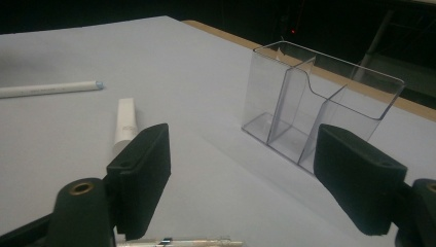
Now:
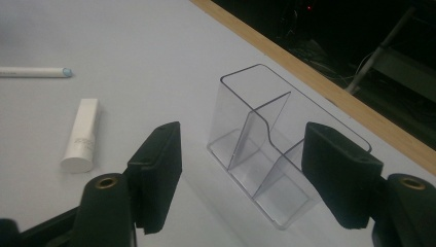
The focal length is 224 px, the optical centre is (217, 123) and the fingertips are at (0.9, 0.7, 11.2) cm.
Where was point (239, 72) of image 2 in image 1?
[267, 46]
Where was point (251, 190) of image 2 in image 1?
[294, 158]
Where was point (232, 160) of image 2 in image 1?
[270, 135]
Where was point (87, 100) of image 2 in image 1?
[125, 99]
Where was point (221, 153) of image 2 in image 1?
[257, 132]
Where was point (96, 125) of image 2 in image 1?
[136, 117]
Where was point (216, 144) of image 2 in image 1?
[249, 126]
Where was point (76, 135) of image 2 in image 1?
[122, 125]
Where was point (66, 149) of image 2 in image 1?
[115, 137]
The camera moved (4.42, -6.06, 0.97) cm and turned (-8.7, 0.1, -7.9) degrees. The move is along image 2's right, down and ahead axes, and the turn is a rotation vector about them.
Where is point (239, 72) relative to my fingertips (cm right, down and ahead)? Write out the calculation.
In image 1: (267, 46)
Lens distortion: small
Corrected for the turn = (267, 46) rotated by (8.7, -0.1, 7.9) degrees = (283, 14)
Parallax in y = 14 - 72 = -58 px
Pixels from centre = 14 - 123 = -109 px
Depth = (focal length · move down - pixels from centre · move ahead) / parallax = (224 · (-6.06) - (-109) · 0.97) / (-58) = (-1357.44 - (-105.73)) / (-58) = -1251.71 / (-58) = 21.6 cm
Right of the camera = (x - centre x) · depth / focal length = (239 - 217) · 21.6 / 224 = 2.1 cm
Down from the camera = (y - centre y) · depth / focal length = (72 - 123) · 21.6 / 224 = -4.9 cm
From the fingertips = (right, down, depth) - fingertips = (2.1, -4.9, 21.6) - (0.9, 0.7, 11.2) = (1.2, -5.6, 10.4) cm
Would the fingertips close on that exact spot? no
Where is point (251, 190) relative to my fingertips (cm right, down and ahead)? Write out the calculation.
In image 1: (294, 158)
Lens distortion: small
Corrected for the turn = (294, 158) rotated by (8.7, -0.1, 7.9) degrees = (289, 134)
Parallax in y = 134 - 190 = -56 px
Pixels from centre = 134 - 123 = 11 px
Depth = (focal length · move down - pixels from centre · move ahead) / parallax = (224 · (-6.06) - 11 · 0.97) / (-56) = (-1357.44 - 10.67) / (-56) = -1368.11 / (-56) = 24.4 cm
Right of the camera = (x - centre x) · depth / focal length = (251 - 217) · 24.4 / 224 = 3.7 cm
Down from the camera = (y - centre y) · depth / focal length = (190 - 123) · 24.4 / 224 = 7.3 cm
From the fingertips = (right, down, depth) - fingertips = (3.7, 7.3, 24.4) - (0.9, 0.7, 11.2) = (2.8, 6.6, 13.2) cm
Would the fingertips close on that exact spot? no
